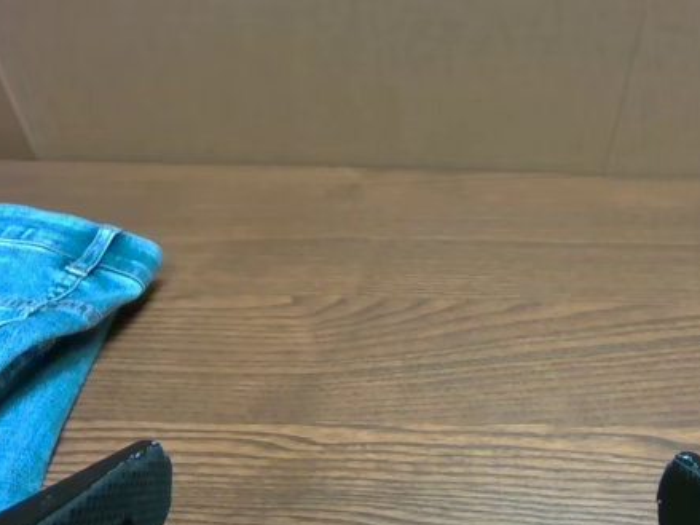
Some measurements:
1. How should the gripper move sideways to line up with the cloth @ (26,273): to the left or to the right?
left
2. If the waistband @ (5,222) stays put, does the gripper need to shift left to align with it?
Yes.
